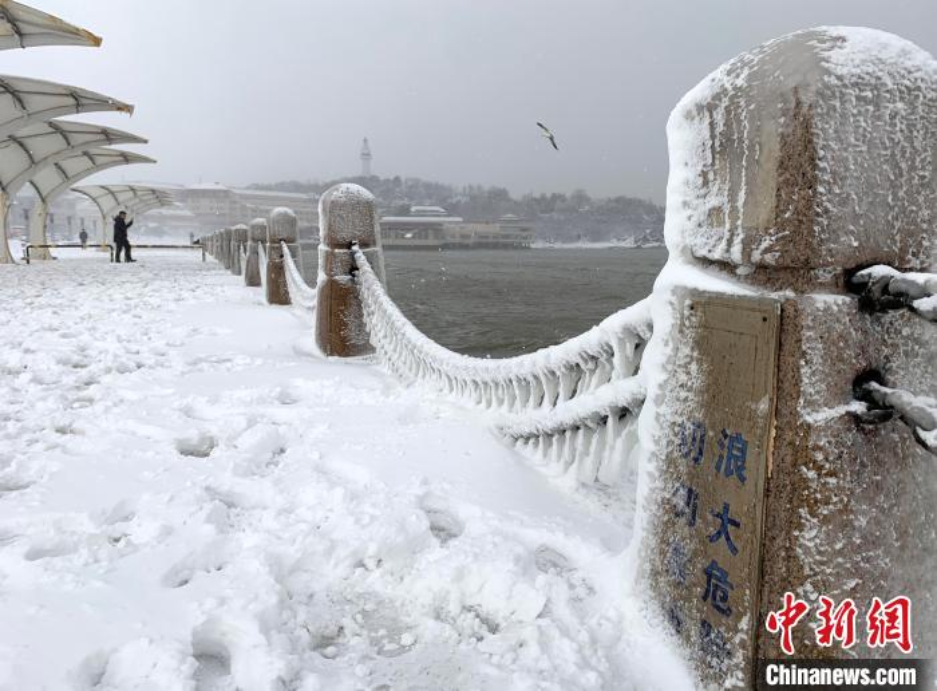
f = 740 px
1. Measure the concrete pillar covered in snow @ (339, 267) to pixel (869, 78), straight line. Measure in m. Tell me briefly.
Close to 3.83 metres.
2. Measure pixel (746, 382) to pixel (327, 322), straight line. Measure in m. Tell me briefly.
Close to 3.69 metres.
3. Which is farther away in this picture, the concrete pillar covered in snow @ (339, 267) or pixel (746, 382)? Answer in a sentence.
It would be the concrete pillar covered in snow @ (339, 267).
4. Which is at less depth: pixel (869, 78) or pixel (327, 322)? Answer in a sentence.
That would be pixel (869, 78).
5. What distance separates pixel (862, 425) from the camera? Measure in m. Tell me briefly.
Somewhere near 1.39 metres.
